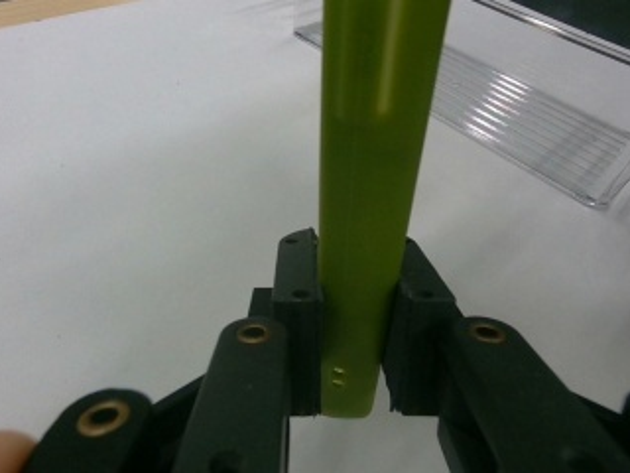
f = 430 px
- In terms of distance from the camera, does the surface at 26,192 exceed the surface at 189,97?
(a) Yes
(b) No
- b
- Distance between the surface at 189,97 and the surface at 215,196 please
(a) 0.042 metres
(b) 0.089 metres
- b
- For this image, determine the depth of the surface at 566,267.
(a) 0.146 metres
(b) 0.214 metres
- b
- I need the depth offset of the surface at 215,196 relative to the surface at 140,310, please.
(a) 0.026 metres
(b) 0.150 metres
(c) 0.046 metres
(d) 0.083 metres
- c
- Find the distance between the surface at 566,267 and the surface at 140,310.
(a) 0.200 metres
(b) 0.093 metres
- a
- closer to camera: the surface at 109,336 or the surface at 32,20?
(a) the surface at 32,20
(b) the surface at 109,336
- b
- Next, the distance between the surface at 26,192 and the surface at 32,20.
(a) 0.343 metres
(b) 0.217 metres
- b
